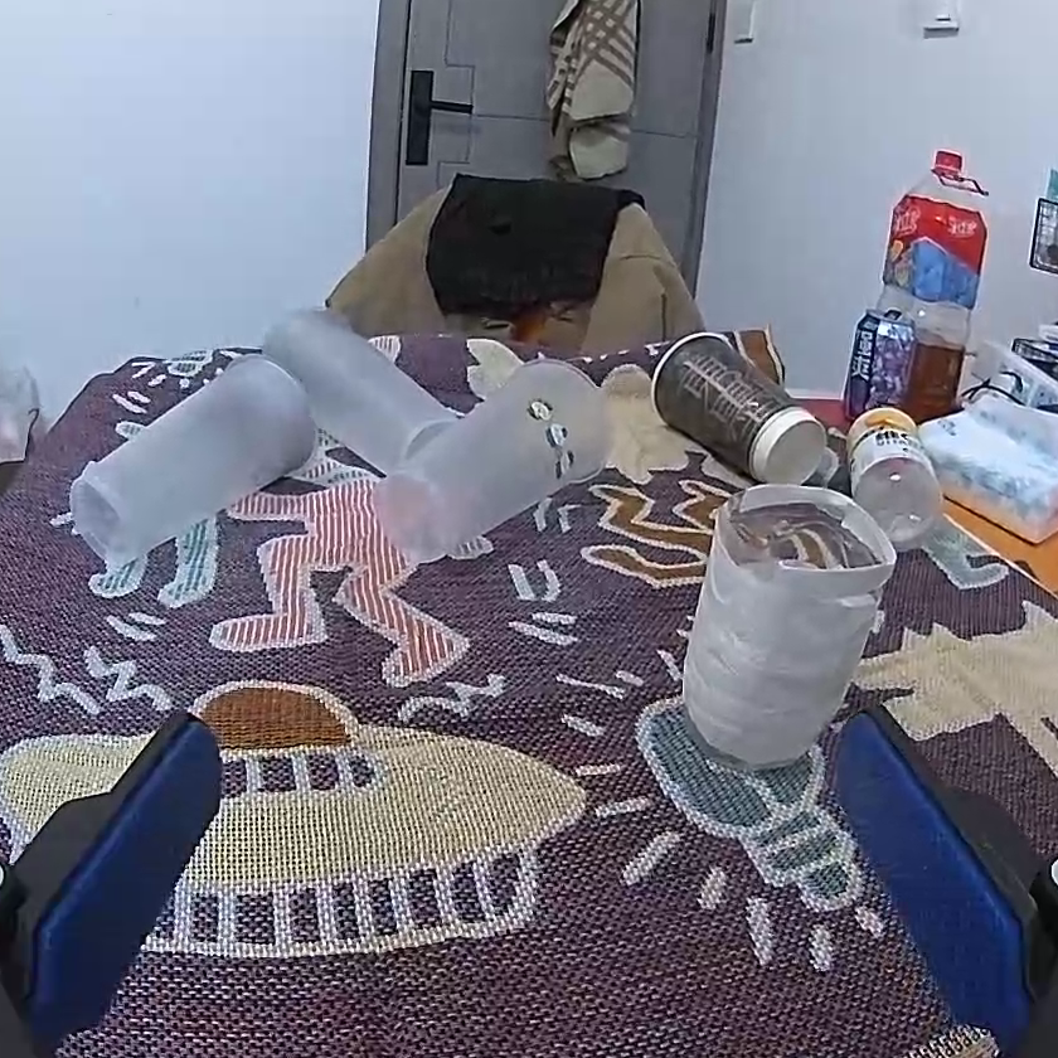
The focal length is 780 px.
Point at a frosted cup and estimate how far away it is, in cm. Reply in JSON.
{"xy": [192, 479], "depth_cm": 42.6}
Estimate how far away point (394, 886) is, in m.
0.238
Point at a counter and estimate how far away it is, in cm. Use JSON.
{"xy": [399, 966], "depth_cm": 20.9}
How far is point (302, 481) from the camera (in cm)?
50.9
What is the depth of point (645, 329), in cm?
107.9
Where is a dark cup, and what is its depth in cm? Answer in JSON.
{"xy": [736, 412], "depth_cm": 55.6}
